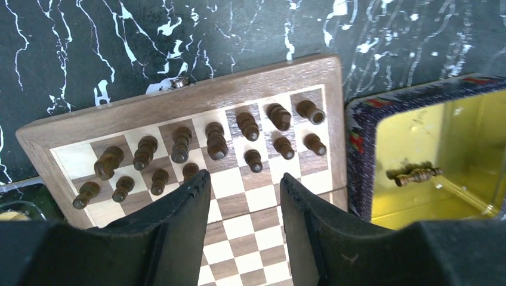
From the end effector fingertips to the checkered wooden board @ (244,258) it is twenty centimetres.
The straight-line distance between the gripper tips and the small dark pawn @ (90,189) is sixteen centimetres.
